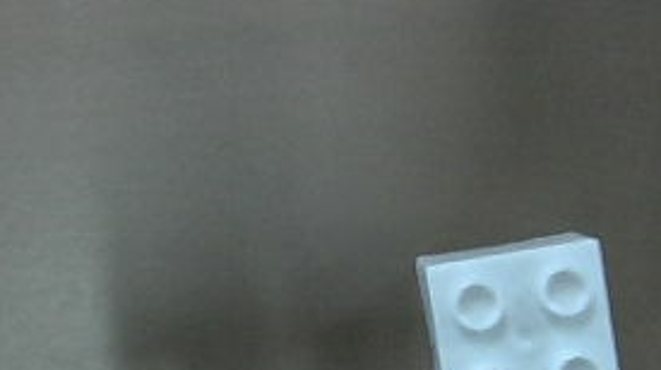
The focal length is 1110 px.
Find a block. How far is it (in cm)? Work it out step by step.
Location: (517, 313)
Opposite edges: (434, 347), (610, 319)
Size in the image = √((610 − 434)² + (347 − 319)²) = 178 px
Real size ≈ 3.1 cm
Distance = focal length × real size / size in the image = 1110 × 3.1 / 178 = 19.3 cm
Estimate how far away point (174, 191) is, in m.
0.22
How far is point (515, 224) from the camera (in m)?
0.21
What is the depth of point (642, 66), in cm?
21.0
